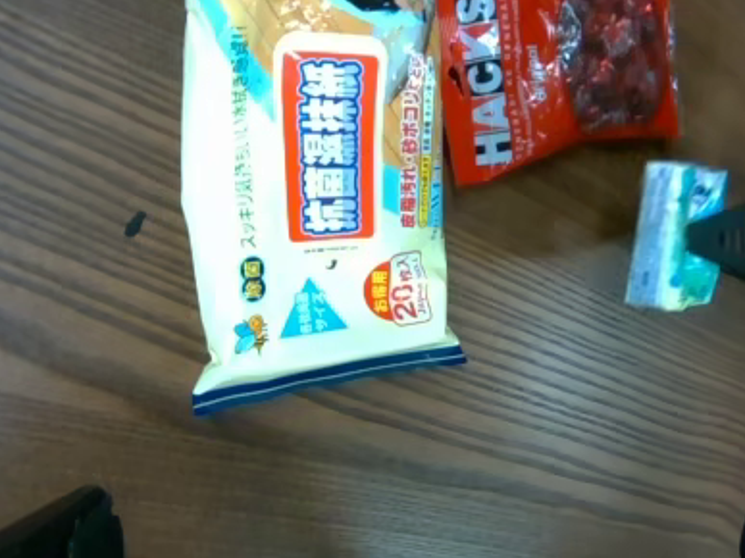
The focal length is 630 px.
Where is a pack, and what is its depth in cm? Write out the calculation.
Position in the image: (312, 193)
Endpoints: (184, 183), (440, 170)
Span in pixels = sqrt((440 - 184)^2 + (183 - 170)^2) = 256 px
True span ≈ 11.8 cm
Distance from the camera = focal length * true span / span in pixels = 630 * 11.8 / 256 = 29.0 cm
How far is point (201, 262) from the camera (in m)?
0.28
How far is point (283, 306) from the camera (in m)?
0.28
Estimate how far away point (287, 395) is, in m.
0.32
